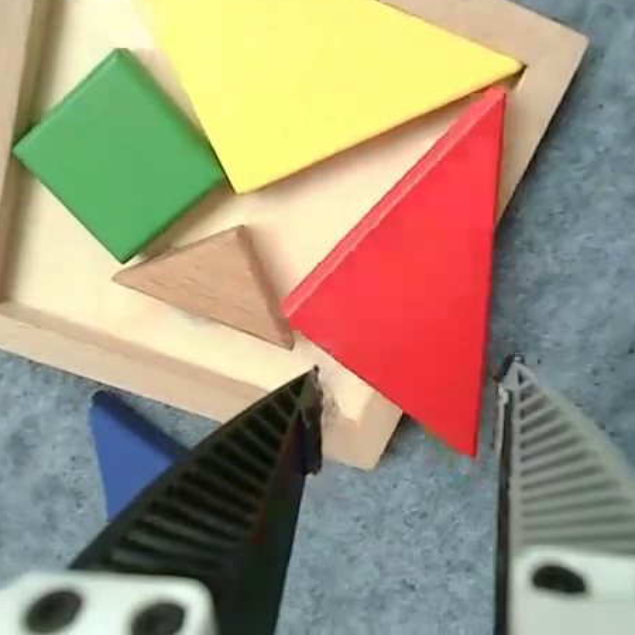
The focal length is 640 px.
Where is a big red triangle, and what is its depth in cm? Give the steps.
Position in the image: (421, 289)
Edges: (322, 260), (491, 272)
Span in the image = √((491 − 322)² + (272 − 260)²) = 169 px
Actual span ≈ 3.9 cm
Depth = focal length × actual span ÷ span in the image = 640 × 3.9 ÷ 169 = 14.8 cm
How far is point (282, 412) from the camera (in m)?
0.116
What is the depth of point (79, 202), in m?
0.150
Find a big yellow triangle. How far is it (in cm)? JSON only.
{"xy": [316, 57], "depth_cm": 13.7}
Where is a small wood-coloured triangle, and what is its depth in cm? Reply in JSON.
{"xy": [218, 282], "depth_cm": 15.8}
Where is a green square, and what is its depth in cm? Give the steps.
Position in the image: (119, 155)
Edges: (69, 209), (177, 108)
Span in the image = √((177 − 69)² + (209 − 108)²) = 148 px
Actual span ≈ 3.6 cm
Depth = focal length × actual span ÷ span in the image = 640 × 3.6 ÷ 148 = 15.6 cm
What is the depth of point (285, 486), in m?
0.106
